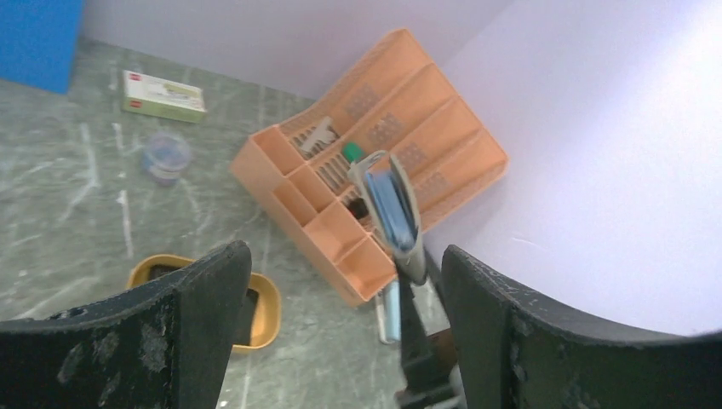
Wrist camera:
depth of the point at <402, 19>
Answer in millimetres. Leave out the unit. 746
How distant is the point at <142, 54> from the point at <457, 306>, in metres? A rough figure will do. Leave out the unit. 0.71
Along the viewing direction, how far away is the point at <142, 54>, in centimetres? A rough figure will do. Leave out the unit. 62
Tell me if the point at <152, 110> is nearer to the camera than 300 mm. no
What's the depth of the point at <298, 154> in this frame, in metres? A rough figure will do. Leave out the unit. 0.62
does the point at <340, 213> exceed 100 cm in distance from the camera no
